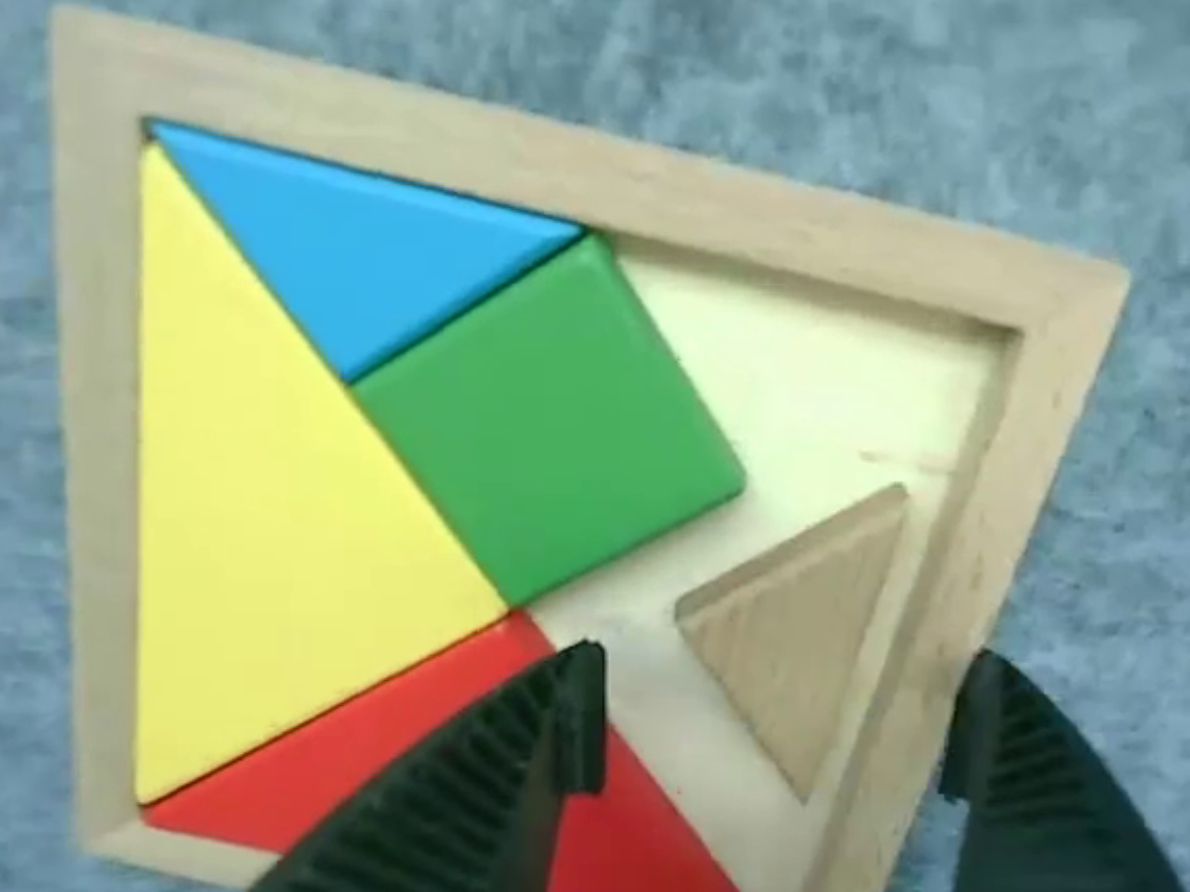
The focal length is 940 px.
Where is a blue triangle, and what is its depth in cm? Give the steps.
Pixel: (355, 232)
Edges: (324, 353), (368, 173)
Size in the image = √((368 - 324)² + (353 - 173)²) = 185 px
Real size ≈ 2.2 cm
Depth = focal length · real size / size in the image = 940 · 2.2 / 185 = 11.2 cm
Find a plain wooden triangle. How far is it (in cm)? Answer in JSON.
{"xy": [801, 622], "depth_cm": 12.6}
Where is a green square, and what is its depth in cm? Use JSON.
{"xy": [542, 422], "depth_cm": 11.7}
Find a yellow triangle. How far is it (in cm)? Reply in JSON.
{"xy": [271, 474], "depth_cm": 12.4}
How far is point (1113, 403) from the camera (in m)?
0.120
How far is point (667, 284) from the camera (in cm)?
11.6
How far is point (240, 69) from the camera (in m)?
0.105
